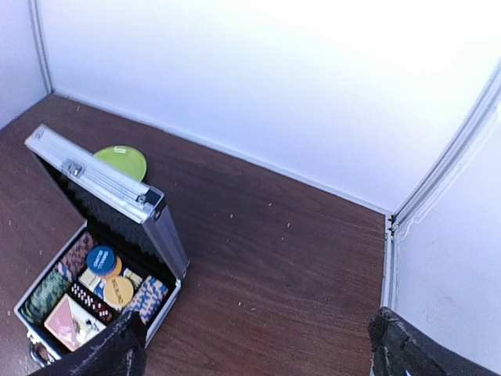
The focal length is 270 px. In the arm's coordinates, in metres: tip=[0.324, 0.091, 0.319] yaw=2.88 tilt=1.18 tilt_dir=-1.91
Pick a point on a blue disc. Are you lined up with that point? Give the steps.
Blue disc: pixel (102, 260)
Going straight down, the gripper lands at: (217, 372)
Gap right in the image ≈ -0.192 m
Gap up in the image ≈ 0.139 m
Image right, in the arm's axes = (cos(yaw), sin(yaw)) = (cos(2.88), sin(2.88)) = (-0.966, 0.259)
Image up, in the arm's axes = (-sin(yaw), cos(yaw)) = (-0.259, -0.966)
Move = gap right × image right + gap up × image up = -0.192 × (-0.966, 0.259) + 0.139 × (-0.259, -0.966) = (0.149, -0.184) m
New position = tip + move = (0.324, 0.091) + (0.149, -0.184) = (0.473, -0.093) m
Distance to move = √(0.149² + (-0.184)²) = 0.237 m
Lined up (within 0.02 m)? 0.237 ≥ 0.02, so no
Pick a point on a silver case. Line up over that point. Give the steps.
Silver case: pixel (124, 193)
Going straight down, the gripper lands at: (217, 372)
Gap right in the image ≈ -0.101 m
Gap up in the image ≈ 0.115 m
Image right, in the arm's axes = (cos(yaw), sin(yaw)) = (cos(2.88), sin(2.88)) = (-0.966, 0.259)
Image up, in the arm's axes = (-sin(yaw), cos(yaw)) = (-0.259, -0.966)
Move = gap right × image right + gap up × image up = -0.101 × (-0.966, 0.259) + 0.115 × (-0.259, -0.966) = (0.068, -0.137) m
New position = tip + move = (0.324, 0.091) + (0.068, -0.137) = (0.392, -0.046) m
Distance to move = √(0.068² + (-0.137)²) = 0.153 m
Lined up already (within 0.02 m)? 0.153 ≥ 0.02, so no
